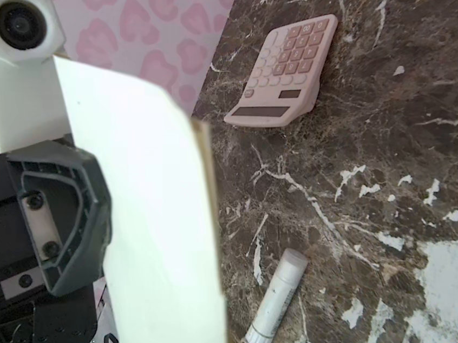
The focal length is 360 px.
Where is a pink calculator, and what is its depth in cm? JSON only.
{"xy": [280, 91], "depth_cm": 43.5}
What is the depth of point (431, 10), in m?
0.34
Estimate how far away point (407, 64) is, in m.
0.34
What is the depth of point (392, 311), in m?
0.29
